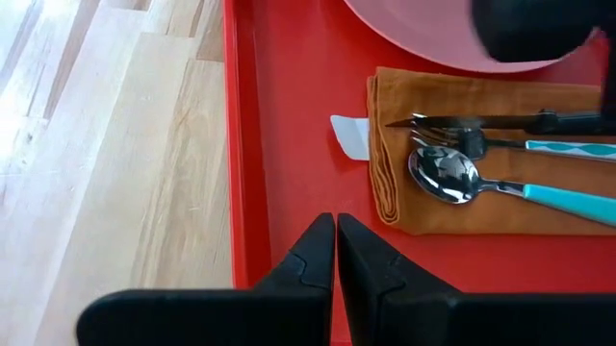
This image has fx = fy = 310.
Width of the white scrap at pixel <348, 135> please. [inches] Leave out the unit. 1.0
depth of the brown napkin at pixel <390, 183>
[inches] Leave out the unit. 8.4
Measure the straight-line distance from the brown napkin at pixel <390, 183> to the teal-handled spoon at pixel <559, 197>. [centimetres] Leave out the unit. 12.2
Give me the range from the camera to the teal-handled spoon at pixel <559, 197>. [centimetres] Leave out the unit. 21.8
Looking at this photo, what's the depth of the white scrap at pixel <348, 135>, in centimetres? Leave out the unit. 23.6
